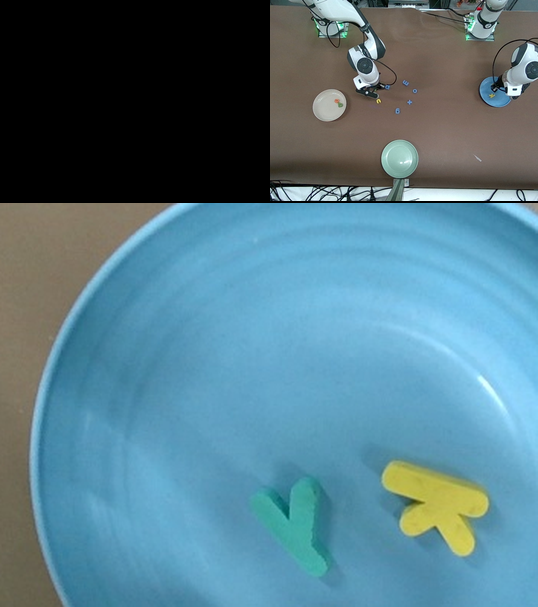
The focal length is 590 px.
Range to the round mid-blue plate @ (148, 318)? Measure in centimetres. Format: JSON Answer: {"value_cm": 19.1}
Tell me how far into the scene point (80, 583) sits, measured from the camera. Measure in centimetres. Format: JSON Answer: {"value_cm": 20.6}
Which would the camera see as farther away: point (86, 383) or point (490, 345)? Format: JSON Answer: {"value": "point (86, 383)"}
If you measured from the camera, how much farther would point (11, 329) be than point (389, 300)? Measure in centimetres. Format: JSON Answer: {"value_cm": 4.9}
How much distance lies between the round mid-blue plate @ (148, 318) and point (389, 300), point to point? Measure in centimetres. Format: JSON Answer: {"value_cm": 7.4}
Camera distance of point (389, 581)? Measure in centimetres. Format: JSON Answer: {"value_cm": 18.7}
Camera-to-point (283, 514) range? Measure in centimetres. Format: JSON Answer: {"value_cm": 19.1}
